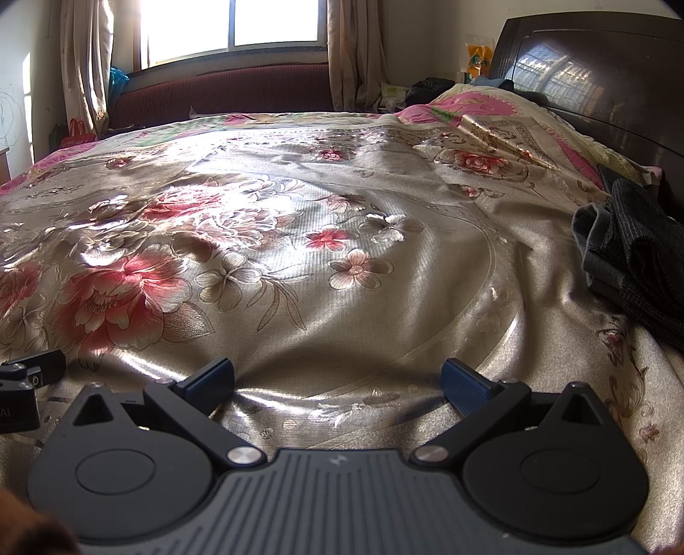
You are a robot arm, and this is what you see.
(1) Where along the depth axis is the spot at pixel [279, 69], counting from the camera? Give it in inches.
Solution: 57.6
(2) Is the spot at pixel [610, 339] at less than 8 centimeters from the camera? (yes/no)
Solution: No
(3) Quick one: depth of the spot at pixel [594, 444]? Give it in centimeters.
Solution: 4.8
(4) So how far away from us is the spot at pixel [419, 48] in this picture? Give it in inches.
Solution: 59.0
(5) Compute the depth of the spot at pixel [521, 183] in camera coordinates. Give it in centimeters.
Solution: 38.3
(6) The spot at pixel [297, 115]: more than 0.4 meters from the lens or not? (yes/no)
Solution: Yes
